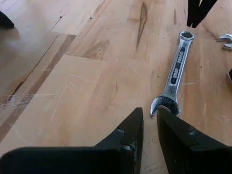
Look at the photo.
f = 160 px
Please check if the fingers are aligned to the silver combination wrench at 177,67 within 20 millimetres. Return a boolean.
False

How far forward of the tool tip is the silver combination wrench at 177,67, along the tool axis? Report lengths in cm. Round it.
5 centimetres.

